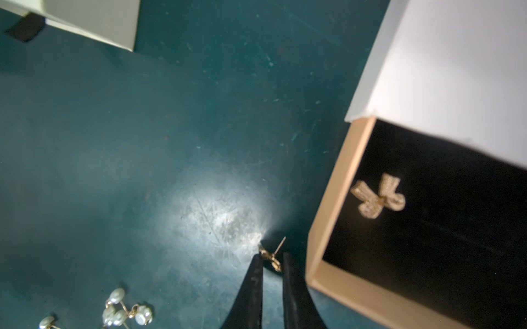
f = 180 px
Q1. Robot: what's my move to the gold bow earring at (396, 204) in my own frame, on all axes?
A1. My fingers reach the gold bow earring at (396, 204) once I move 5.3 cm right, 3.6 cm up and 0.3 cm forward.

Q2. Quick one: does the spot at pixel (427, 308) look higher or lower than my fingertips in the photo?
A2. In the photo, the spot at pixel (427, 308) appears lower than the fingertips.

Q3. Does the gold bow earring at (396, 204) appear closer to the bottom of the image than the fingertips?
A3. No.

